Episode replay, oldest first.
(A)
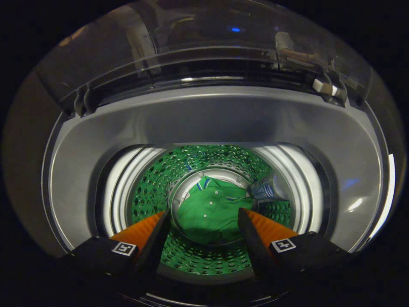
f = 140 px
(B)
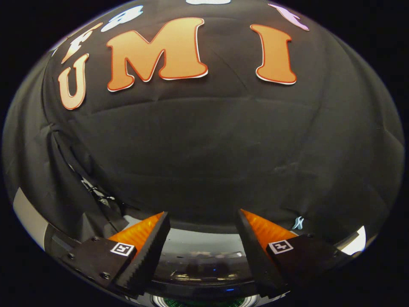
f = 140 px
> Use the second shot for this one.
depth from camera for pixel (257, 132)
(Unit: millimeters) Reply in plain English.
Around 453 millimetres.
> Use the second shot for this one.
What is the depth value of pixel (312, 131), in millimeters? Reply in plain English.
It's roughly 429 millimetres from the lens.
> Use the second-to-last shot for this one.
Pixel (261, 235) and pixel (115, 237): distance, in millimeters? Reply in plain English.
Estimated: 121 millimetres.
